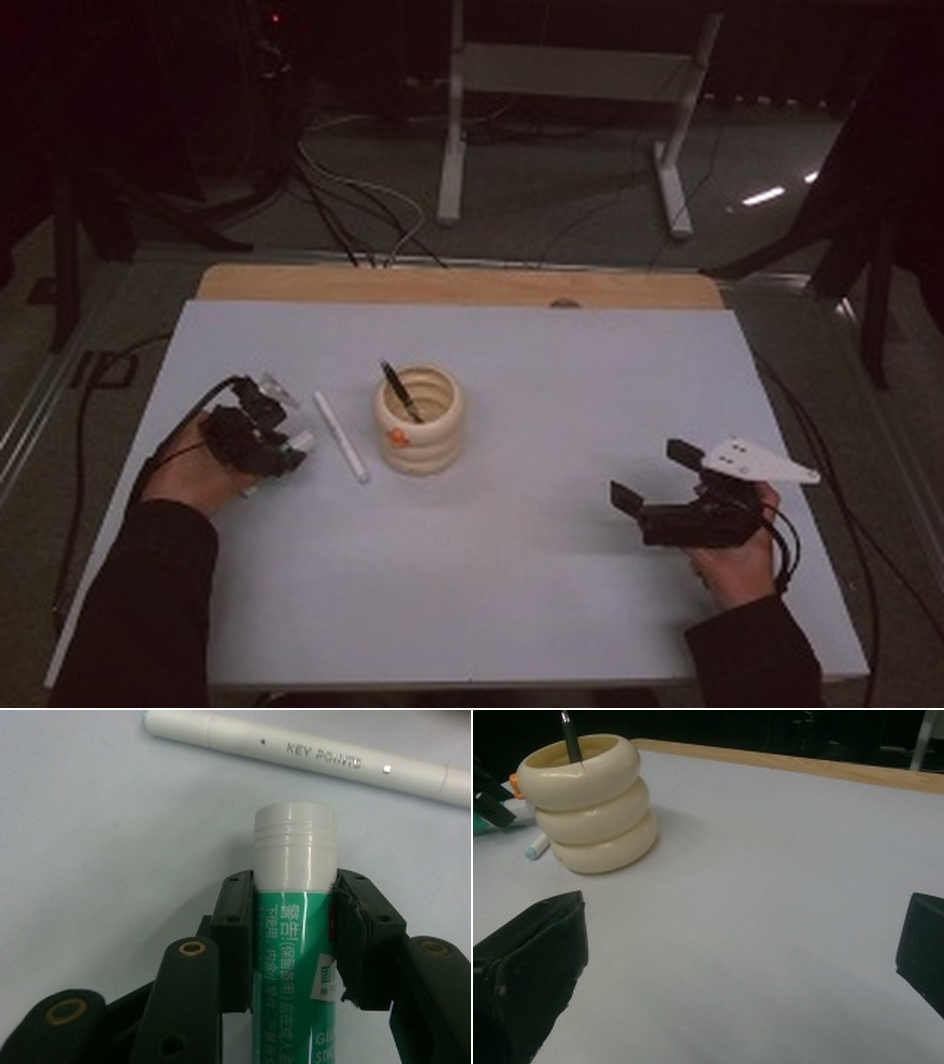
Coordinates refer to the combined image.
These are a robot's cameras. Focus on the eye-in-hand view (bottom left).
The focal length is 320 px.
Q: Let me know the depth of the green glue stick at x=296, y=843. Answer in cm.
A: 8.3
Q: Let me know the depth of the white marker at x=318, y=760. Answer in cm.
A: 11.9
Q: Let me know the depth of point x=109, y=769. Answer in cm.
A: 14.2
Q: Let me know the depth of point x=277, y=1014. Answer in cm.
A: 8.1
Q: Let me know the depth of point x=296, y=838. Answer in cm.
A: 8.3
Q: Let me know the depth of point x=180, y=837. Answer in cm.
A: 13.2
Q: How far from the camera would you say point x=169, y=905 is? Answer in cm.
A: 12.9
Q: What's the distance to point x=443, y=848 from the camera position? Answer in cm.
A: 11.6
